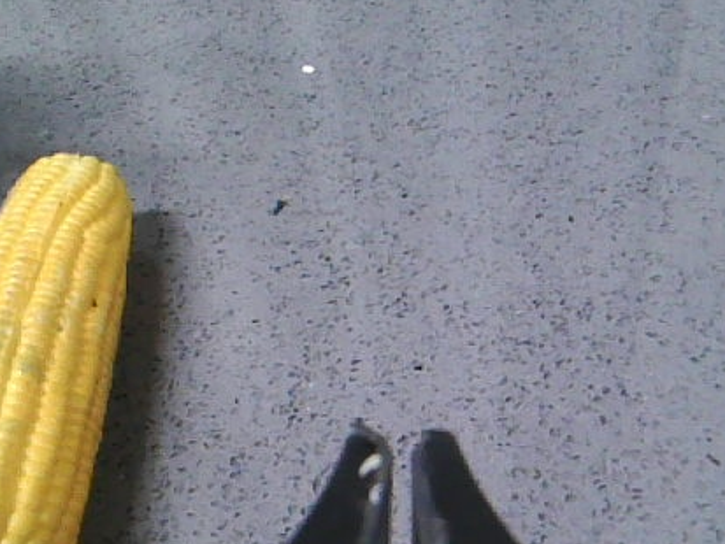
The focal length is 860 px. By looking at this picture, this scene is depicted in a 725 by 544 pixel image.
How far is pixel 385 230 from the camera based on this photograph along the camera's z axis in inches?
12.58

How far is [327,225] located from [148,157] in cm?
9.4

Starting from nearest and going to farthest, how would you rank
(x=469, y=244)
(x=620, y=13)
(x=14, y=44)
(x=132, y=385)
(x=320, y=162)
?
(x=132, y=385) → (x=469, y=244) → (x=320, y=162) → (x=620, y=13) → (x=14, y=44)

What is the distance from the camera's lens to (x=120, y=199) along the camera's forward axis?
303 mm

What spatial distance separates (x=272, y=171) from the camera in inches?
13.87

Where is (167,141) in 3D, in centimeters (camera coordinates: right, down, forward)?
(-8.4, -5.7, 37.5)

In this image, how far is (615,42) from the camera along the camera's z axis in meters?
0.392

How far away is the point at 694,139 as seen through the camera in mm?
337

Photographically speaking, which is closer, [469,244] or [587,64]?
[469,244]

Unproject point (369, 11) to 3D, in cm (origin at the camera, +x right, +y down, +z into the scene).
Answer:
(0.4, -13.2, 43.5)

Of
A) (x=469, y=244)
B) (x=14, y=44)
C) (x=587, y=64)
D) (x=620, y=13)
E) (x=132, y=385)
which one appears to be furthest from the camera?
(x=14, y=44)

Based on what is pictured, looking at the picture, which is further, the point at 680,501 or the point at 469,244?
the point at 469,244

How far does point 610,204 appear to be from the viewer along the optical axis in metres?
0.317

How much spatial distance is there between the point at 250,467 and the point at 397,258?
3.69 inches

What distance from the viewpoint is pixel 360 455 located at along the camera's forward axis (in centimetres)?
10.5

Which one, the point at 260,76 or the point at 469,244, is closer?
the point at 469,244

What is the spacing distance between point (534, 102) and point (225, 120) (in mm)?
135

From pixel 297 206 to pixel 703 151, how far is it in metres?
0.160

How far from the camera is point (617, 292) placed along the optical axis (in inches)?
11.26

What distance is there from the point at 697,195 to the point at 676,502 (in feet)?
0.423

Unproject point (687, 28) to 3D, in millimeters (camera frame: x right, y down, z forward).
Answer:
(150, -113, 392)

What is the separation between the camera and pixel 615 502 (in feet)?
0.766

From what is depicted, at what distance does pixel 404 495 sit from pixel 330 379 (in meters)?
0.180
